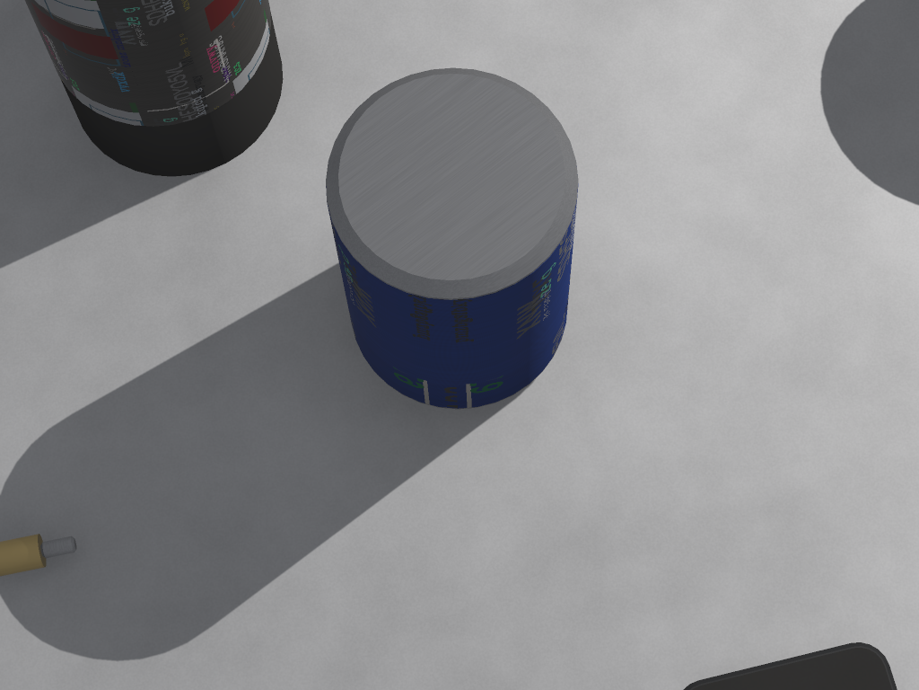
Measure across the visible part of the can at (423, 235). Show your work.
Real size ≈ 7.2 cm
Opposite edges: (332, 228), (572, 248)
Apparent size = √((572 - 332)² + (248 - 228)²) = 241 px
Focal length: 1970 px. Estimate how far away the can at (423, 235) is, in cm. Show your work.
Depth = focal length · real size / apparent size = 1970 · 7.2 / 241 = 58.9 cm
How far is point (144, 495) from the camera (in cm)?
65.7
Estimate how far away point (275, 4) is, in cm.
71.9
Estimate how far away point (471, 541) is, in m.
0.649
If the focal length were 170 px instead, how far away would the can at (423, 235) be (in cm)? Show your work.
Depth = focal length · real size / apparent size = 170 · 7.2 / 241 = 5.1 cm
